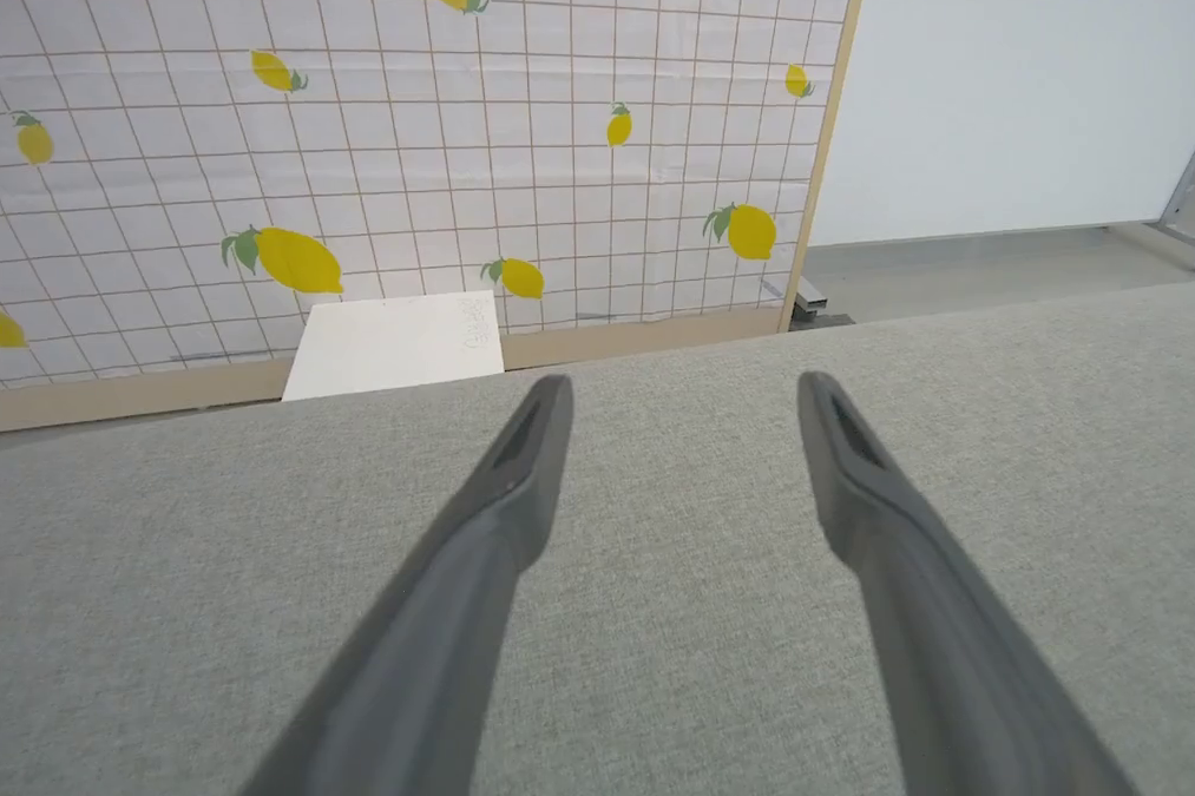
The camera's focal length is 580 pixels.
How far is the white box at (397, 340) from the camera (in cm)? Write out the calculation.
Actual span: about 20.7 cm
Edges: (296, 353), (498, 329)
Span in the image = sqrt((498 - 296)^2 + (353 - 329)^2) = 203 px
Depth = focal length * actual span / span in the image = 580 * 20.7 / 203 = 59.1 cm
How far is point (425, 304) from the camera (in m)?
0.683
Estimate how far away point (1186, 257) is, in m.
1.230
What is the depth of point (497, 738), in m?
0.146
